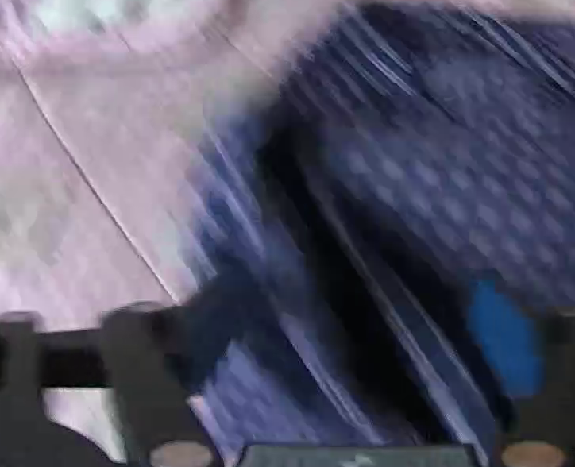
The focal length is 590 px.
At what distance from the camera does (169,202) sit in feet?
0.979

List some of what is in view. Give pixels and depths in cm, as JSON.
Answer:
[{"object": "pink bedspread", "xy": [38, 116], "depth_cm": 31.6}]

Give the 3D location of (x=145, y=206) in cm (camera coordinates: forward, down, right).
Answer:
(29.7, -1.2, -7.2)

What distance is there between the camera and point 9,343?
9.0 cm

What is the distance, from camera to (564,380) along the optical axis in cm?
7.6

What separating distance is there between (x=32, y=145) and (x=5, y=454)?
278 millimetres

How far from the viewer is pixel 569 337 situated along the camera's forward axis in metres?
0.088

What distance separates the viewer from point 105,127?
0.316 m

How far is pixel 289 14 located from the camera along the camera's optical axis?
1.172 ft

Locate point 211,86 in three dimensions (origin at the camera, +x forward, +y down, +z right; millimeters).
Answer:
(331, -83, -44)

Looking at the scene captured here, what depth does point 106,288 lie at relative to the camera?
0.276 m

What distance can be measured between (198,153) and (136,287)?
80mm

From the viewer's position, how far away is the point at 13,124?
313mm

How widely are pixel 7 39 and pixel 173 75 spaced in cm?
11.4
